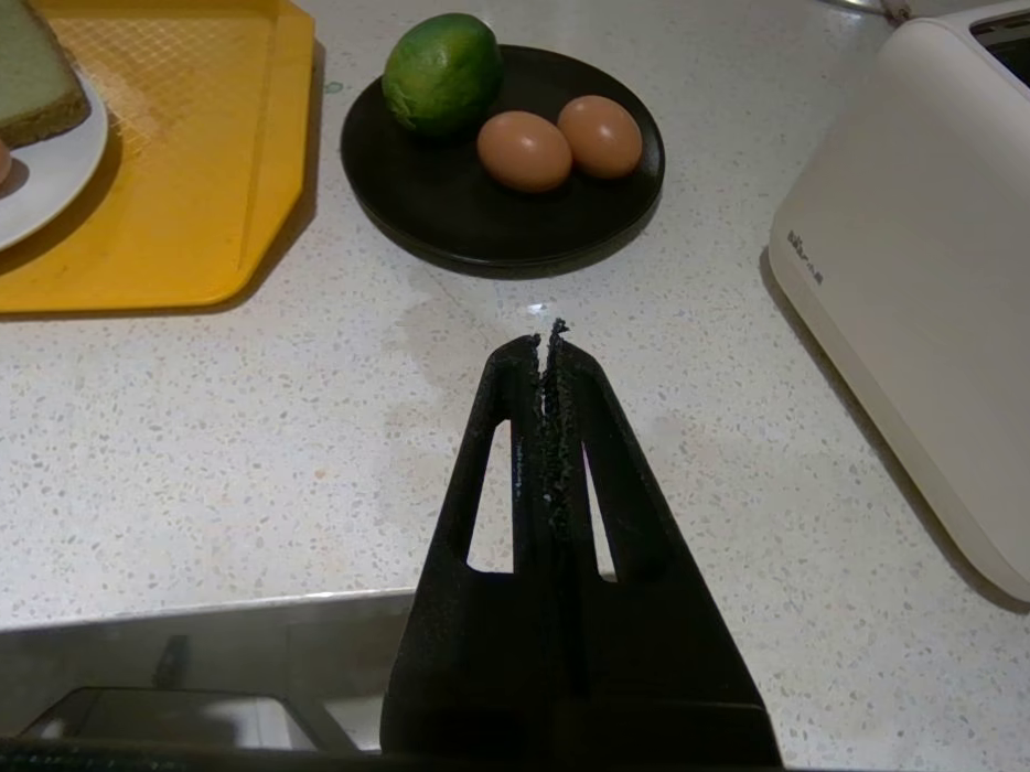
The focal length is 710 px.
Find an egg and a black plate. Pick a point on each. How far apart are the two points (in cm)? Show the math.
Egg: pixel (525, 152), depth ≈ 41.2 cm
Black plate: pixel (475, 224), depth ≈ 42.5 cm
Offset across the image ≈ 4.8 cm
Depth offset = 42.5 - 41.2 = 1.3 cm
Distance = √(offset across the image² + depth offset²) = √(4.8² + 1.3²) = 5.0 cm
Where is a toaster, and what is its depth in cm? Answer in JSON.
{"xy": [971, 246], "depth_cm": 28.2}
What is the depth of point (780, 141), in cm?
48.6
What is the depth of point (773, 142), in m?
0.49
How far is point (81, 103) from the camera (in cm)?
43.7
